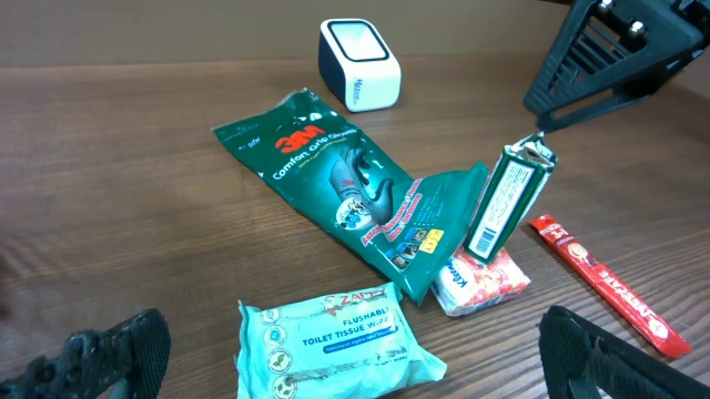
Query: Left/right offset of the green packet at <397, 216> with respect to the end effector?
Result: 38 millimeters right.
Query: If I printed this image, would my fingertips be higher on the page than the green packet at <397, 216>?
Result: No.
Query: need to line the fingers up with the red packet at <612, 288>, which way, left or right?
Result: Right, judging by the image.
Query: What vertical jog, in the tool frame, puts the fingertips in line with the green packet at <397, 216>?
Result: It's 85 millimeters down.
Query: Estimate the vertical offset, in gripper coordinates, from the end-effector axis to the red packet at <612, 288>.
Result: It's 136 millimeters down in the gripper's frame.
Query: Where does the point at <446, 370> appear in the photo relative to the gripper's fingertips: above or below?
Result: In the photo, the point at <446, 370> is below the gripper's fingertips.
